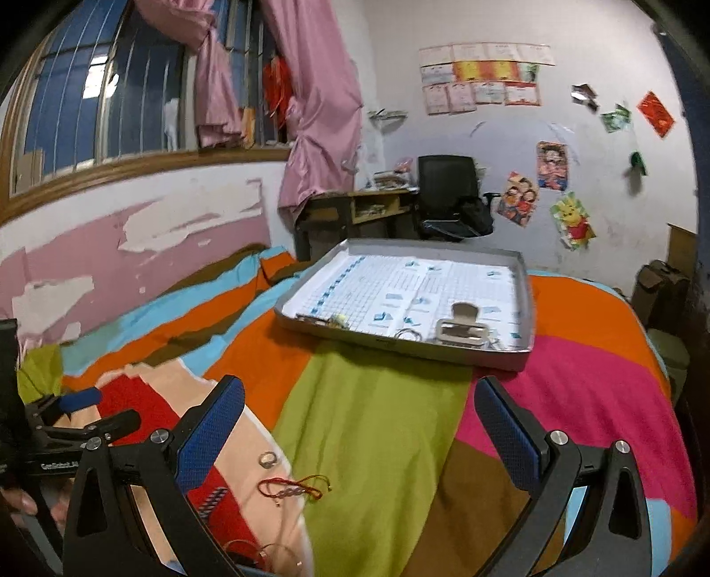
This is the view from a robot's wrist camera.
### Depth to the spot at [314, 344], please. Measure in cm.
37.5 cm.

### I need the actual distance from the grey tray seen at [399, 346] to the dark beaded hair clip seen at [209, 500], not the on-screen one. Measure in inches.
10.8 in.

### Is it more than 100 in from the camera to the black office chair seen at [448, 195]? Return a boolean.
False

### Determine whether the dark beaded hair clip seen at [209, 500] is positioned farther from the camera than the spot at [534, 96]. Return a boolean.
False

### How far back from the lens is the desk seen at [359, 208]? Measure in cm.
132.4 cm.

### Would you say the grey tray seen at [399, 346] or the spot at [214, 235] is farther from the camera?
The spot at [214, 235].

